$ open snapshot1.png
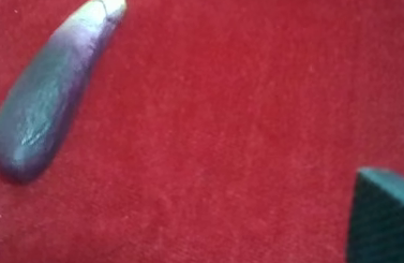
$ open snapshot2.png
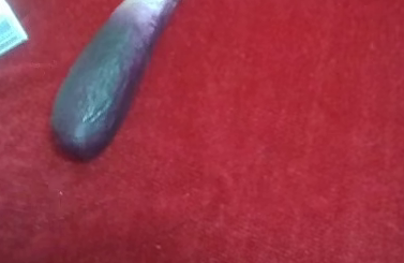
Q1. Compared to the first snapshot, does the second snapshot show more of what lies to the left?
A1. Yes

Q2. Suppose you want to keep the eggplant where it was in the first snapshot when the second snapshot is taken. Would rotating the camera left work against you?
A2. Yes

